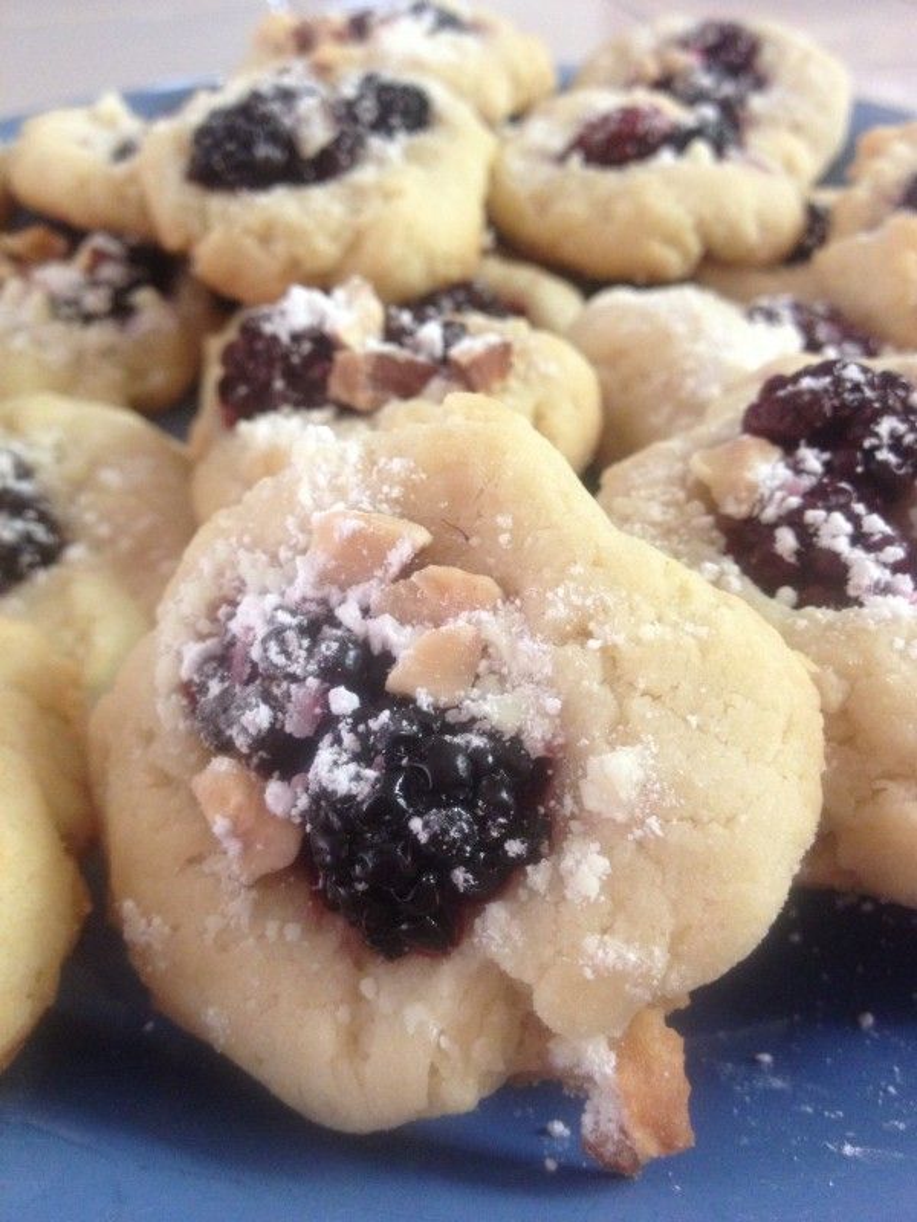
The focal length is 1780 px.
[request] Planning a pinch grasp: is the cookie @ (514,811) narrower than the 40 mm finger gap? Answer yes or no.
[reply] No
